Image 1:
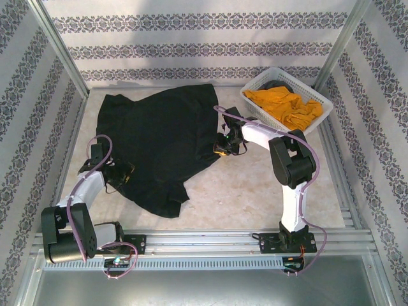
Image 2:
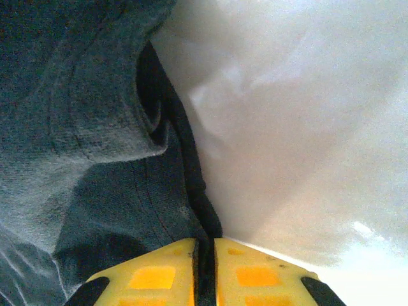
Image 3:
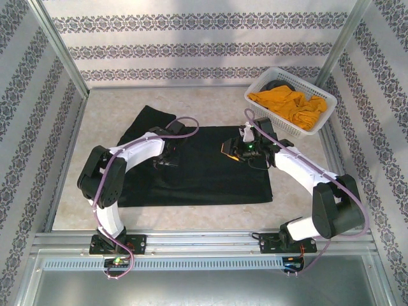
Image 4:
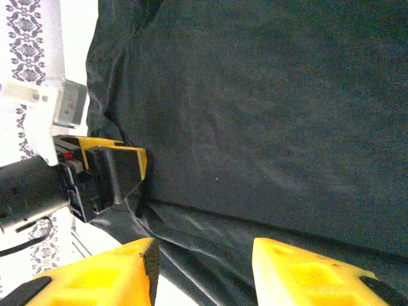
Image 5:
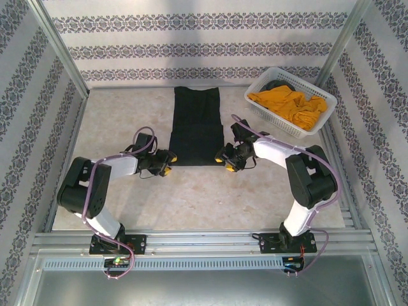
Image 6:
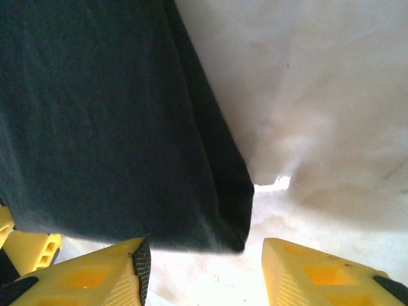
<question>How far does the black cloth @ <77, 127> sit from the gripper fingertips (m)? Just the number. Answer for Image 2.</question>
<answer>0.061</answer>
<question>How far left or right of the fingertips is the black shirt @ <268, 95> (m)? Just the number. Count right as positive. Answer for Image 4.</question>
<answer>0.052</answer>
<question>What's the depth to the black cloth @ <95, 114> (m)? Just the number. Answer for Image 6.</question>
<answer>0.113</answer>
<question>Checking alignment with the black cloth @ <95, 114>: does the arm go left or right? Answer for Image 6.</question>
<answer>left</answer>
